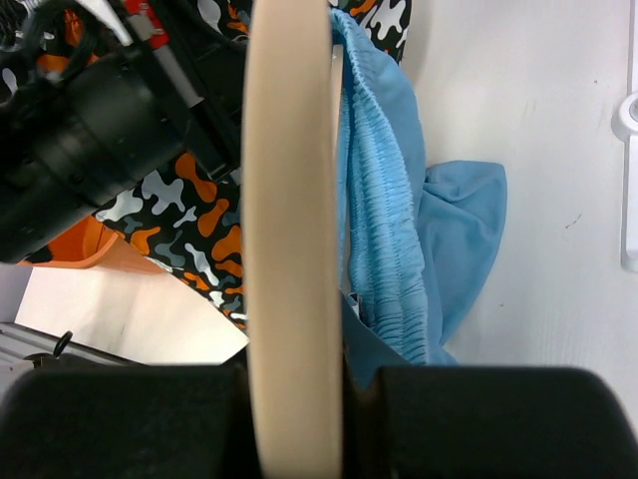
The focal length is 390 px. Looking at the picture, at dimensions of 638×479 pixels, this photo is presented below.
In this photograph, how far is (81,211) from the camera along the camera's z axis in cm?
19.0

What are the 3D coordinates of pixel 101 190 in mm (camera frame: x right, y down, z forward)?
(-108, -26, 189)

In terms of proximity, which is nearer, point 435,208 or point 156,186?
point 156,186

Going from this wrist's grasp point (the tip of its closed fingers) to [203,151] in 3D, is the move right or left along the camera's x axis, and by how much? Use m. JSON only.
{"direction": "left", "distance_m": 0.059}

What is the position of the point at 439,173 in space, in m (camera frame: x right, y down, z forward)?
(0.156, -0.095, 0.523)

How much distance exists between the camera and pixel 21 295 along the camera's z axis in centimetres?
77.6

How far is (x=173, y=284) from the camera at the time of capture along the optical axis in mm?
649

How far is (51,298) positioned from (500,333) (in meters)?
0.788

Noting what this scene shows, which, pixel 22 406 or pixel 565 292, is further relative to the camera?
pixel 565 292

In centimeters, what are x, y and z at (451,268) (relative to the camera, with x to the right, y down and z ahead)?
(15.8, 3.1, 48.1)

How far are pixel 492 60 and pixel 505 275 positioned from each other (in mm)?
310

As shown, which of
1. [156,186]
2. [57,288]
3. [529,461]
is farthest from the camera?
[57,288]

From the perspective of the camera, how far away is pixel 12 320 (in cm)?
77.2

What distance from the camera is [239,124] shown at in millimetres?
206

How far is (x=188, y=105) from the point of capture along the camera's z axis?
181 mm

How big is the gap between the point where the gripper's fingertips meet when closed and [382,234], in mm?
66

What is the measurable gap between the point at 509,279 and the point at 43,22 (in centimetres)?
49.6

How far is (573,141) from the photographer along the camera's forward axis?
0.487 metres

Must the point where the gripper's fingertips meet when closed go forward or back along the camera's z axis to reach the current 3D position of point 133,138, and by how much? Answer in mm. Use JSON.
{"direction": "forward", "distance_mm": 31}

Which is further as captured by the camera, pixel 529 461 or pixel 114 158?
pixel 114 158

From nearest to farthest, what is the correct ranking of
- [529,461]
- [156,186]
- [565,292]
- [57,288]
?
[529,461]
[156,186]
[565,292]
[57,288]

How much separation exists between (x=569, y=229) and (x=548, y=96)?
0.602 ft

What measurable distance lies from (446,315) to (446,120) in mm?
276

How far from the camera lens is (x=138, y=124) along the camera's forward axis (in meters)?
0.178

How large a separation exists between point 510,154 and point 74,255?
0.764 m

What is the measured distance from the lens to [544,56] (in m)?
0.526

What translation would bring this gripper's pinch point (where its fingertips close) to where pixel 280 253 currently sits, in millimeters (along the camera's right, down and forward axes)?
(-4, -18, -97)
